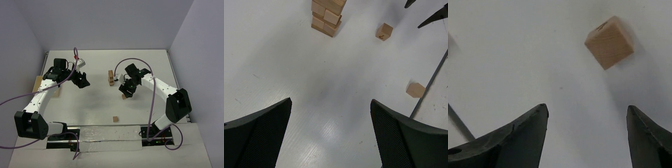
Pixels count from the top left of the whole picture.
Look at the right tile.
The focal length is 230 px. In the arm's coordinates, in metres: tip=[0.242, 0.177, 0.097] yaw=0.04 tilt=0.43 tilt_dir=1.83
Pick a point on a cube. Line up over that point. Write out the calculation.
Cube: at (609, 41)
Where the gripper would land: (599, 61)
Error right in the image ≈ 0.010 m
Error up in the image ≈ 0.029 m
Image right, in the arm's axes = (cos(yaw), sin(yaw)) = (cos(0.04), sin(0.04)) = (0.999, 0.040)
Image up, in the arm's axes = (-sin(yaw), cos(yaw)) = (-0.040, 0.999)
Move = error right × image right + error up × image up = 0.010 × (0.999, 0.040) + 0.029 × (-0.040, 0.999) = (0.009, 0.029) m
Target = tip + move = (0.242, 0.177) + (0.009, 0.029) = (0.251, 0.206) m
Distance to move = √(0.009² + 0.029²) = 0.030 m
Lined up already (within 0.02 m)? 0.030 ≥ 0.02, so no
